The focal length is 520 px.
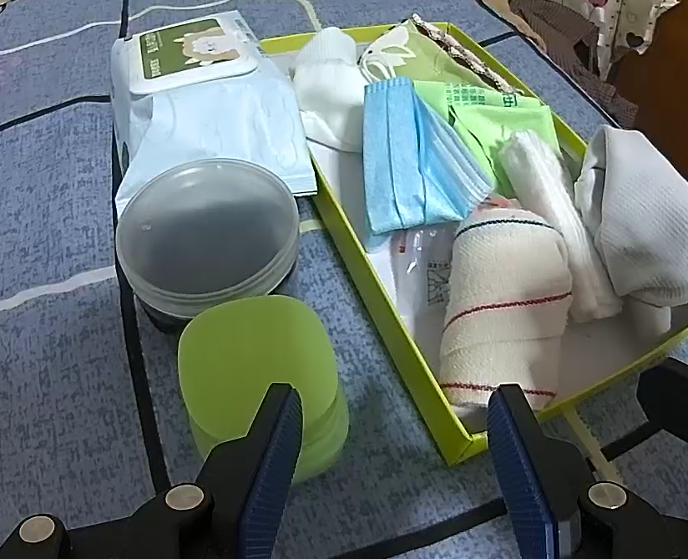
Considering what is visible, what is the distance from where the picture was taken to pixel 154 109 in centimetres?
21.0

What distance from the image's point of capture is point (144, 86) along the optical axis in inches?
8.46

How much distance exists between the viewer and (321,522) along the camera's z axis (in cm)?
17.6

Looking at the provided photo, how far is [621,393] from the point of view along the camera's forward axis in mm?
210

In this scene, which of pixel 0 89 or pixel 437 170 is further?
pixel 0 89

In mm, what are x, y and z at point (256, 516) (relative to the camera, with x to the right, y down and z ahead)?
(-15, 40, 80)

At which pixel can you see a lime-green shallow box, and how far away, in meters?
(380, 298), 0.208 meters

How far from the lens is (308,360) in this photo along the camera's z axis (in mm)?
152

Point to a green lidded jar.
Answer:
(265,376)

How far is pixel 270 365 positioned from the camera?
5.93 inches

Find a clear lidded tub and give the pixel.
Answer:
(210,238)

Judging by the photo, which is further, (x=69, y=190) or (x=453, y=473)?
(x=69, y=190)

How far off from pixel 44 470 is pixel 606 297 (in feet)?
0.835

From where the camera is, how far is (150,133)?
0.212 metres

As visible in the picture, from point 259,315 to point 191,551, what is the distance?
0.315 feet

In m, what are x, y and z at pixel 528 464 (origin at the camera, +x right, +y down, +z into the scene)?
(0.033, 0.034, 0.086)

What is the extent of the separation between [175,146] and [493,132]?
0.164 meters

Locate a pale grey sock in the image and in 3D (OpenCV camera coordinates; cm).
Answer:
[645, 217], at (13.2, -2.7, 19.8)

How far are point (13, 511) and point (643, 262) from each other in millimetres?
290

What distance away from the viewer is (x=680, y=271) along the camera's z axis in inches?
7.43

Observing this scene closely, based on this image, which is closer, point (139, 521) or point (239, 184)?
point (139, 521)
